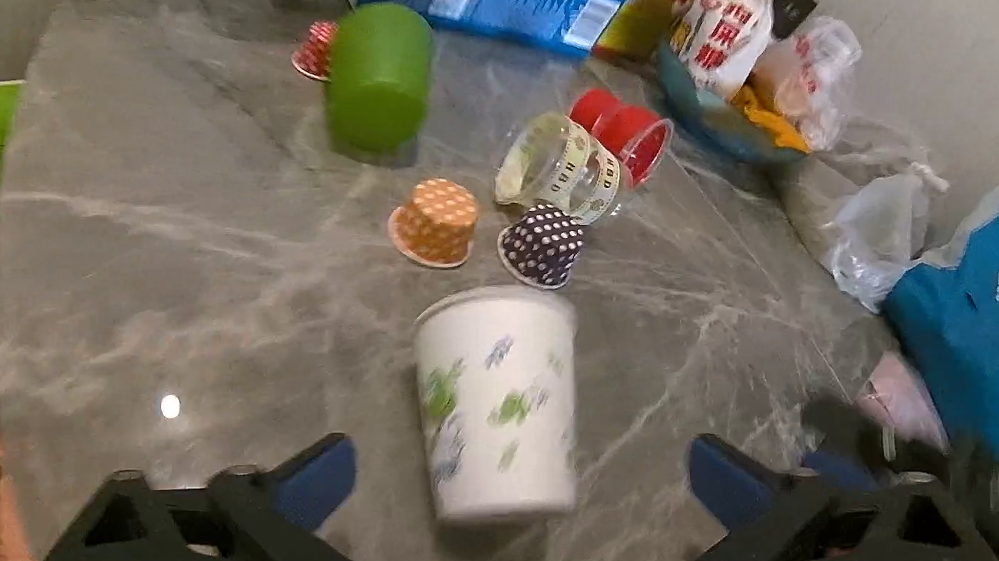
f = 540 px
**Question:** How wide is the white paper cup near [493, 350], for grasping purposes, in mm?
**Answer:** 57 millimeters

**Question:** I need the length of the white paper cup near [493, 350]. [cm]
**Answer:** 8.4 centimeters

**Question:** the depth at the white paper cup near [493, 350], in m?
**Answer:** 0.188 meters

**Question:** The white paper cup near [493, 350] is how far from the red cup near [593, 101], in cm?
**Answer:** 28.6 centimeters

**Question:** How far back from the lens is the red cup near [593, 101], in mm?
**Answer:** 399 millimeters

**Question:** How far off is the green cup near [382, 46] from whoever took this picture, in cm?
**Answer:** 28.6 centimeters

